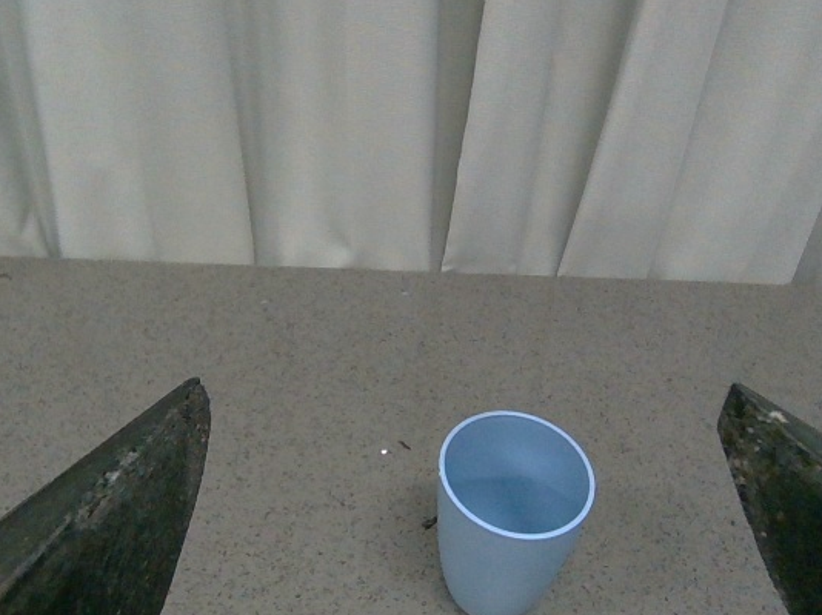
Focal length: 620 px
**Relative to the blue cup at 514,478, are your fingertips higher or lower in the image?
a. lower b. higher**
b

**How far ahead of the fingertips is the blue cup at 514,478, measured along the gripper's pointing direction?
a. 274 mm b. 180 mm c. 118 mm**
b

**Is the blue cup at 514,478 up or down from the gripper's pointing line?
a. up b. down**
b

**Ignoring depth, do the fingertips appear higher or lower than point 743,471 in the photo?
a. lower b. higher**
b

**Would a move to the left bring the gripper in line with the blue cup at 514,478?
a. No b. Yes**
a

